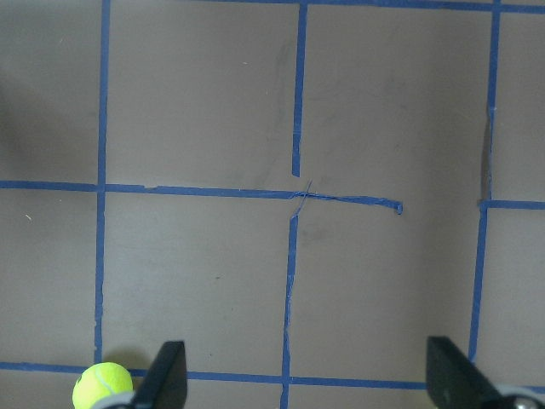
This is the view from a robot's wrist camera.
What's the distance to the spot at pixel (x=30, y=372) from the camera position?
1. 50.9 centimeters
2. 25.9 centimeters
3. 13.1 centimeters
1
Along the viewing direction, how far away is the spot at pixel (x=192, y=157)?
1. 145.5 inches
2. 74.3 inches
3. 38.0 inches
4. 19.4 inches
4
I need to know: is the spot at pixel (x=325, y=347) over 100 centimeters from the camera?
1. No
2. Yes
1
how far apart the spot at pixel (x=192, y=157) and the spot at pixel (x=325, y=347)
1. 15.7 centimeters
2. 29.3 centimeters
2
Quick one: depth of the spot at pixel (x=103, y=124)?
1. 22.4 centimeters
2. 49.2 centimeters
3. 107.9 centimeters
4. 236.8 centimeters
2
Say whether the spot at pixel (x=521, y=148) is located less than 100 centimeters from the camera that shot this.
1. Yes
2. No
1
